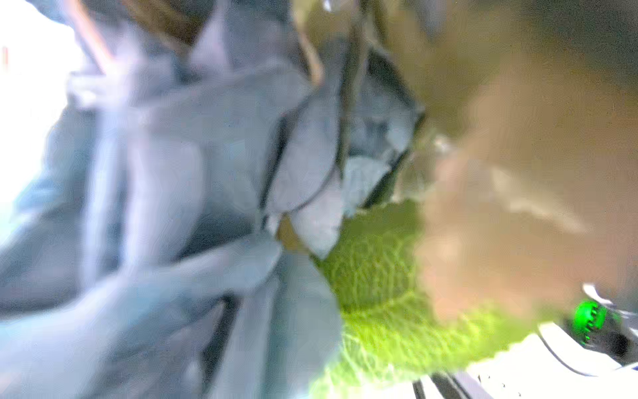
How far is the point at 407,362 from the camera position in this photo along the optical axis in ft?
0.329

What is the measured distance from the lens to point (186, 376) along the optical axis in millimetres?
66

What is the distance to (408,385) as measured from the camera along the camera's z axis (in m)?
0.312

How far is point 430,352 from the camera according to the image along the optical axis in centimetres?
7.3

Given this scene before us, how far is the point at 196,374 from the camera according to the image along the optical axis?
64 millimetres

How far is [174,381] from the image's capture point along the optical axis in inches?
2.50

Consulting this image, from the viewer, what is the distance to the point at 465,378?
1.442ft

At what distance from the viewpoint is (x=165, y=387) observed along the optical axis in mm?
62
